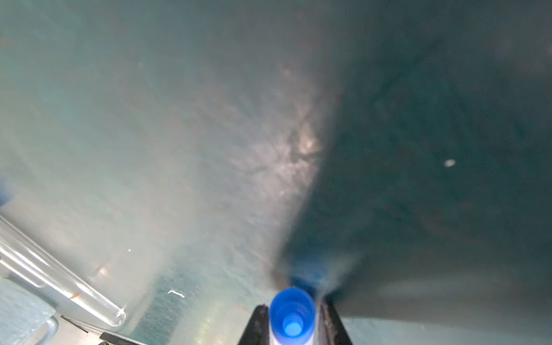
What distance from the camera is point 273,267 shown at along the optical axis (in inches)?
3.71

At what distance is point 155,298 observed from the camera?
19.1 centimetres

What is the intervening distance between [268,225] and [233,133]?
0.100ft

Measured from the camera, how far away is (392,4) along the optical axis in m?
0.04

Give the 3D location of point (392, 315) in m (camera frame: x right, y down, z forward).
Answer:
(0.037, 0.042, 0.082)

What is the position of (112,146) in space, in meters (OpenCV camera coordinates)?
(-0.048, -0.007, 0.081)

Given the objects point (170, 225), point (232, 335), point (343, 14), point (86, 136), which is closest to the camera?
point (343, 14)

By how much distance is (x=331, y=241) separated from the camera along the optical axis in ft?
0.24

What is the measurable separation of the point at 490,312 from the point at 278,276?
0.205 feet

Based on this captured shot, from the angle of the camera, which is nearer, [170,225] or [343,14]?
[343,14]

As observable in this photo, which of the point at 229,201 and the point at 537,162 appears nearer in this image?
the point at 537,162

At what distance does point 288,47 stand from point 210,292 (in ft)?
0.41

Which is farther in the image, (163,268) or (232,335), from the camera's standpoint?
(232,335)

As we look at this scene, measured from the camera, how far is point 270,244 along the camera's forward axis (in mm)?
85

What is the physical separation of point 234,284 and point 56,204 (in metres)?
0.10

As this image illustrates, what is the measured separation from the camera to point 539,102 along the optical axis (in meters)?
0.03

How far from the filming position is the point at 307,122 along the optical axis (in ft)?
0.17

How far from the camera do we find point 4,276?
508 mm

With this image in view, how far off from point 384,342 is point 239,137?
0.293 ft

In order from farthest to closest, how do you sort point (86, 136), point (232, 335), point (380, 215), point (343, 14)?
1. point (232, 335)
2. point (86, 136)
3. point (380, 215)
4. point (343, 14)

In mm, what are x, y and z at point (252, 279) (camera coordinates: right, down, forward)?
(-9, 41, 109)

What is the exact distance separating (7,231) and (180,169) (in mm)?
212

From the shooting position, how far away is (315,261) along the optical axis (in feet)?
0.27
